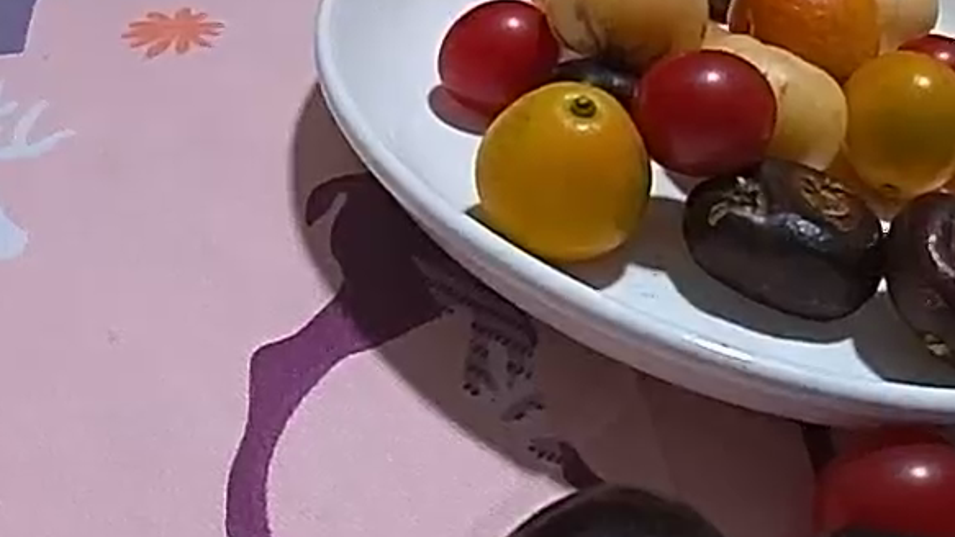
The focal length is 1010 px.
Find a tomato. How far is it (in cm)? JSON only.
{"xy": [705, 105], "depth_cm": 20.9}
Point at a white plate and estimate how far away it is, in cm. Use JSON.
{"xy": [832, 385], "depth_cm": 16.6}
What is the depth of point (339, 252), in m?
0.228
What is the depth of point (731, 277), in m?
0.215
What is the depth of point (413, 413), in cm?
19.8
